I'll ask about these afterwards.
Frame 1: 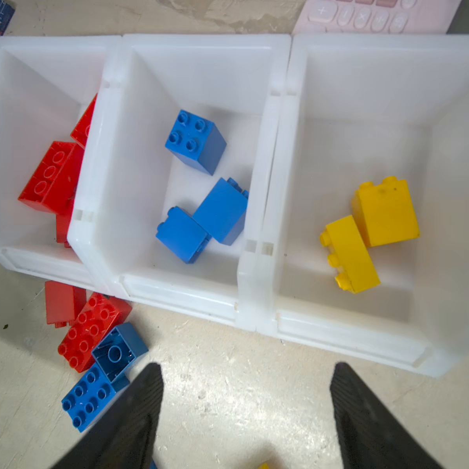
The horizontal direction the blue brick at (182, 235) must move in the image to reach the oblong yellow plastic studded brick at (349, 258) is right.
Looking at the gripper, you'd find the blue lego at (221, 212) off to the left in this shot.
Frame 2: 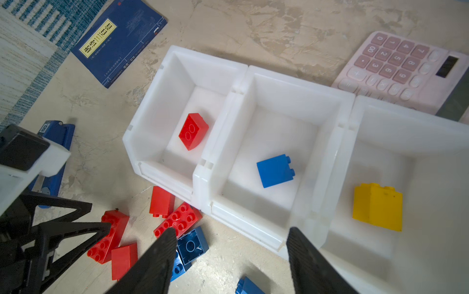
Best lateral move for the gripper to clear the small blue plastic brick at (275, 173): left.
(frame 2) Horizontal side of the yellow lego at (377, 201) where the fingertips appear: left
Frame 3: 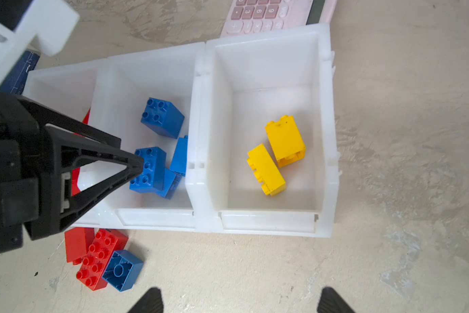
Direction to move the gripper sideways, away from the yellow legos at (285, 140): left.
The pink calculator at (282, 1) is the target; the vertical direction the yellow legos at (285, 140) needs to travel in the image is up.
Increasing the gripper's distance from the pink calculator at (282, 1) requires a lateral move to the left.
